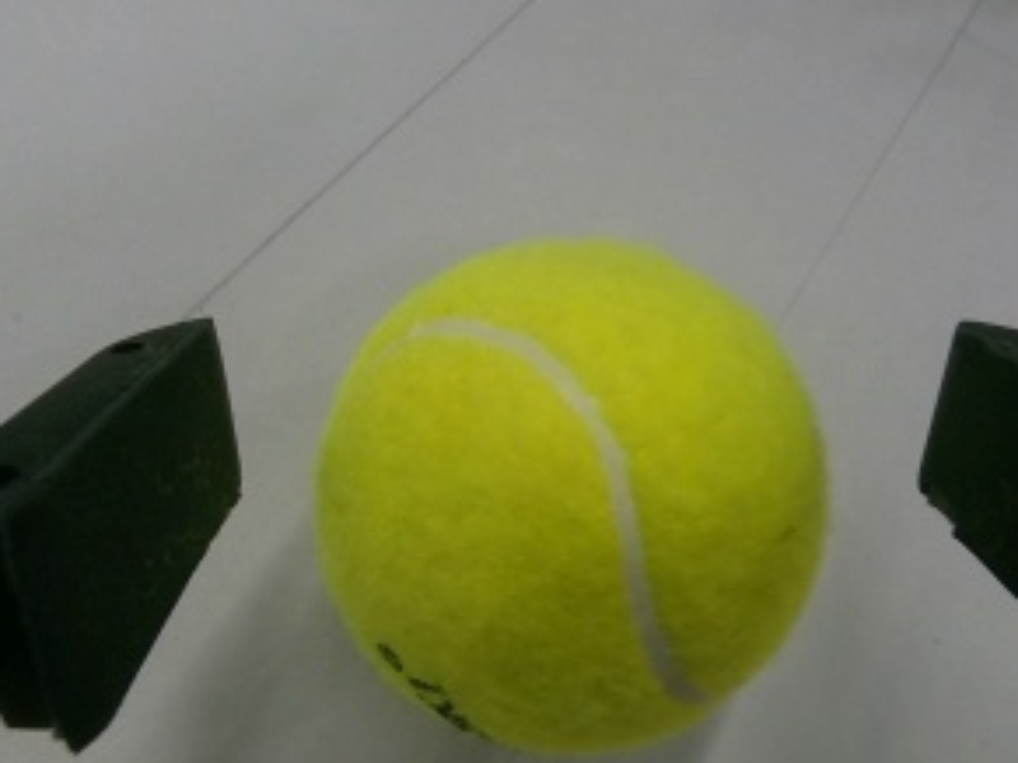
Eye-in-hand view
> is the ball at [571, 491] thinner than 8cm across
Yes
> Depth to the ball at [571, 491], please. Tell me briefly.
7.2cm, roughly.
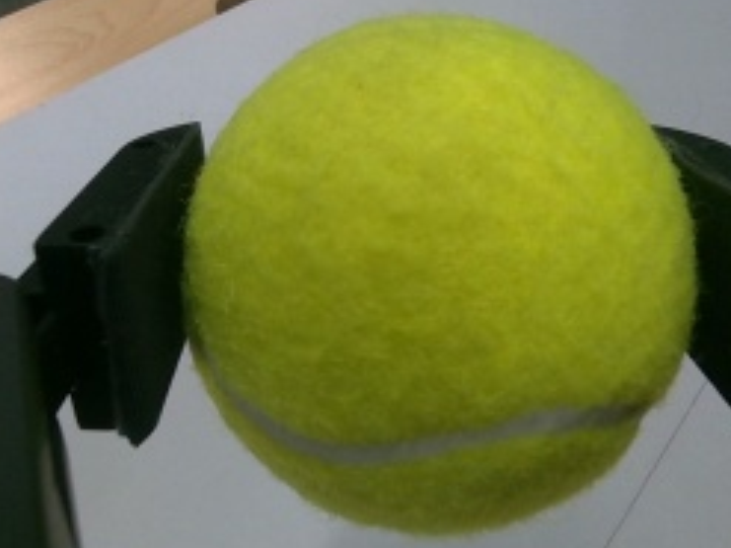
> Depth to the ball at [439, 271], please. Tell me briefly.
7.0cm, roughly.
